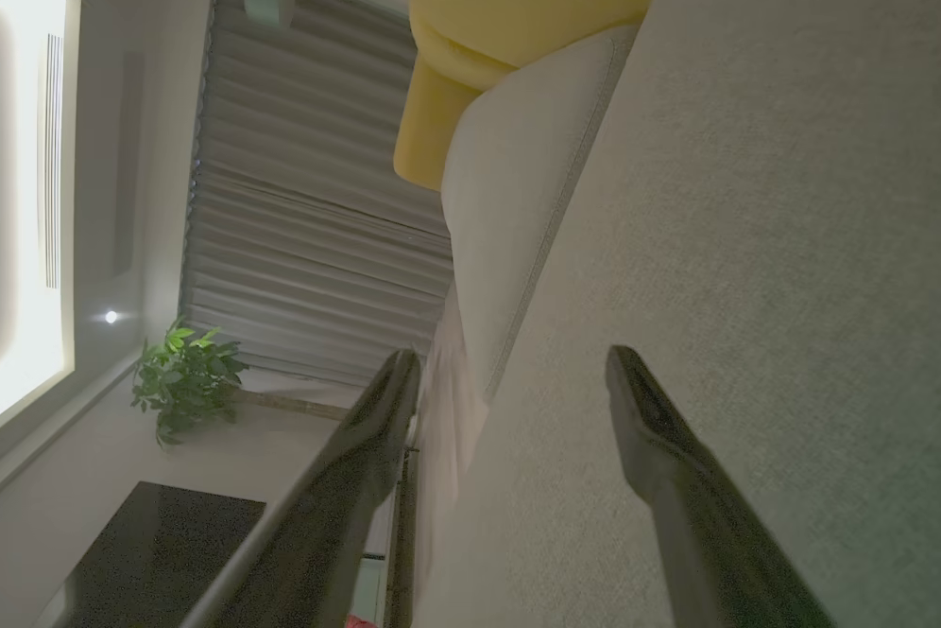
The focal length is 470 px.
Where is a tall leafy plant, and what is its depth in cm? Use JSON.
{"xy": [184, 383], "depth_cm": 301.7}
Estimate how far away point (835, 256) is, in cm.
14.2
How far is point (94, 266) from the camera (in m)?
3.027
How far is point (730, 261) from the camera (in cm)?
18.4
